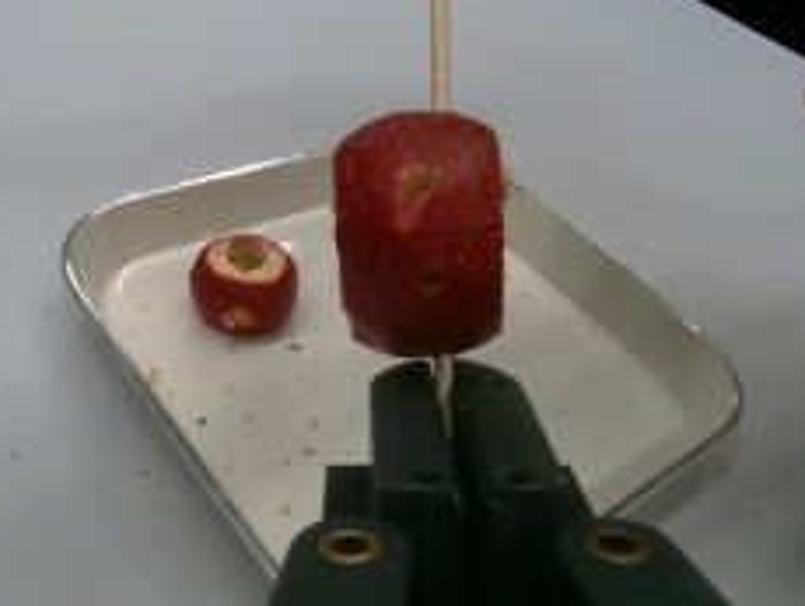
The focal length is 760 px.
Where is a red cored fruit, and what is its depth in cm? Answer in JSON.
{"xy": [243, 271], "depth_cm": 20.4}
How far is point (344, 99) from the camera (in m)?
0.321
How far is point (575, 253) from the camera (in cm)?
24.6
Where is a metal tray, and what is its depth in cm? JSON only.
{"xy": [624, 376], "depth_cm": 22.9}
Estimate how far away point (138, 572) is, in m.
0.161
